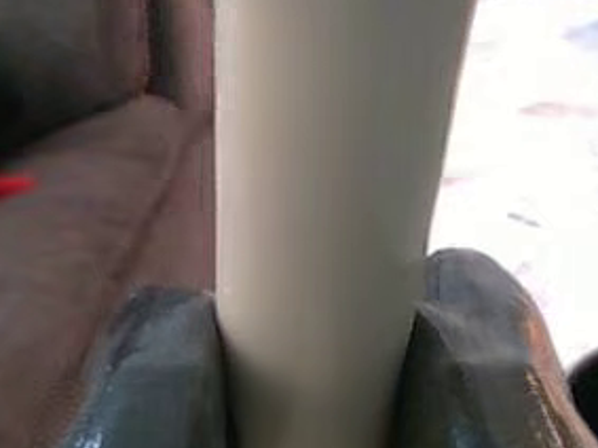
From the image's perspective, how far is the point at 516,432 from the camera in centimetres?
6.6

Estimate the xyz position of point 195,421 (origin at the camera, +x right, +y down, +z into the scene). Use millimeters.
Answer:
(-9, 16, 69)

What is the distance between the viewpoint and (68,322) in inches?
25.32

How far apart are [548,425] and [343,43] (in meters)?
0.03

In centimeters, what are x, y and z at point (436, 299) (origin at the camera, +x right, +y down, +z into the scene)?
(1.4, 0.8, 8.8)

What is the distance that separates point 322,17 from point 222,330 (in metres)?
0.03

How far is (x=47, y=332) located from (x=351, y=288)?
0.57 m

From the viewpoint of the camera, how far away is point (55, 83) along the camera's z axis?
855 millimetres

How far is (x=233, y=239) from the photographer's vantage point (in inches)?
3.20

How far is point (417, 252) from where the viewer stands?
3.21 inches

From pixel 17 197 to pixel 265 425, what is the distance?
0.71 metres

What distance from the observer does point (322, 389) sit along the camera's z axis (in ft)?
0.28

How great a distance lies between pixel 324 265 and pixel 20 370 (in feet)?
1.73

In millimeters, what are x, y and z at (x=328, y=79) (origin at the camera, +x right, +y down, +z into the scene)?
(2, -11, 69)

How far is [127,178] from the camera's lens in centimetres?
80.9

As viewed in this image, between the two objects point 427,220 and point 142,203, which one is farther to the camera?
point 142,203

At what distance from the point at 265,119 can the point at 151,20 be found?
909mm

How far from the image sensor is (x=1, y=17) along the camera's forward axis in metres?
0.84

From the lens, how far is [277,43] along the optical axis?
68mm
